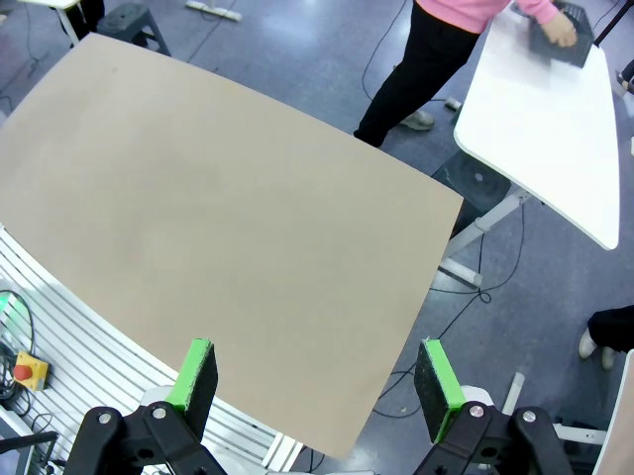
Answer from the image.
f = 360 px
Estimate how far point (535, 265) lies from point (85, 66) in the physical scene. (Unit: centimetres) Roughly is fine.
215cm.
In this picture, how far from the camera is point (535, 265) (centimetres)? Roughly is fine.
171cm.
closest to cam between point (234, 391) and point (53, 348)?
Point (234, 391).
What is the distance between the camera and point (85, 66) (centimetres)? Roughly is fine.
78cm.
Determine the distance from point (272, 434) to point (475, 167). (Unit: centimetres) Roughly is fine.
121cm.
